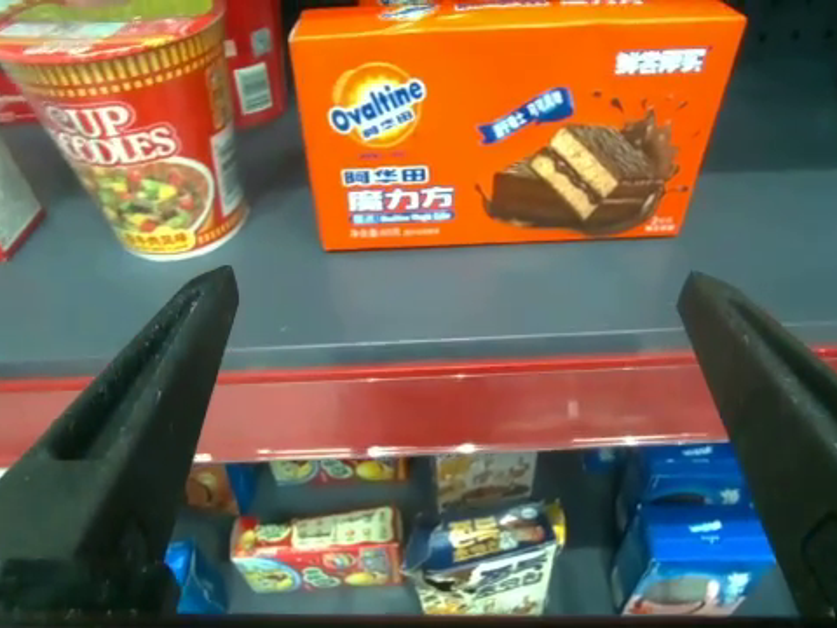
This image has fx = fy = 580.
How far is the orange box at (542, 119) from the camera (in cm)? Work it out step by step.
Real size ≈ 17.0 cm
Edges: (304, 130), (715, 112)
Size in the image = √((715 − 304)² + (130 − 112)²) = 411 px
Depth = focal length × real size ÷ size in the image = 580 × 17.0 ÷ 411 = 24.0 cm
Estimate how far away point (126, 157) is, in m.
0.24
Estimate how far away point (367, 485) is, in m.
0.60
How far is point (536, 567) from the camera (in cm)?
46.2
